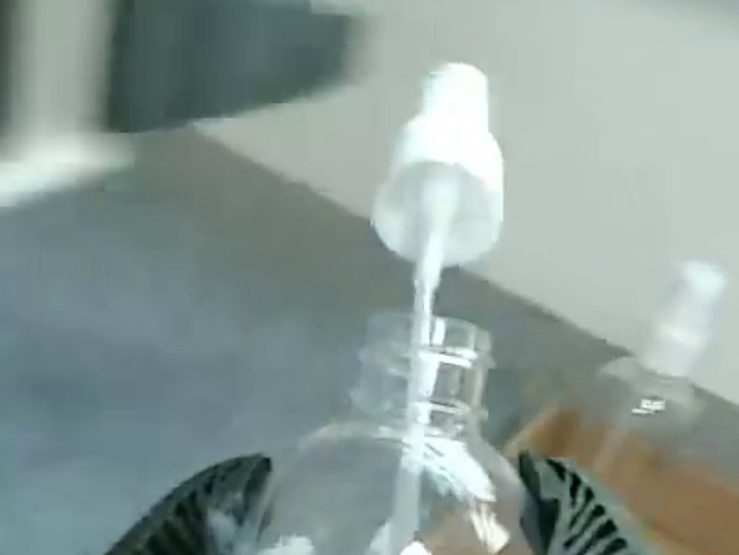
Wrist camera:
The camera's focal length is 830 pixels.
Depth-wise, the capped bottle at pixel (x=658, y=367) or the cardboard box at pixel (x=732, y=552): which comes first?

The capped bottle is the nearer one.

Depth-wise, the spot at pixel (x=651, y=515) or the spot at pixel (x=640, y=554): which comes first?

The spot at pixel (x=640, y=554) is the nearer one.

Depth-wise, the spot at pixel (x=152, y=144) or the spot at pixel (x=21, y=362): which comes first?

The spot at pixel (x=21, y=362) is the nearer one.

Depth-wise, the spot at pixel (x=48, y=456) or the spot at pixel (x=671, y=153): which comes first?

The spot at pixel (x=48, y=456) is the nearer one.

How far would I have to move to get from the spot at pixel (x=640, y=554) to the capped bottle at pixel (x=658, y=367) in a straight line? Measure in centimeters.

My estimate is 22 cm.

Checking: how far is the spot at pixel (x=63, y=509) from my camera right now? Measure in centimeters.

34 cm.

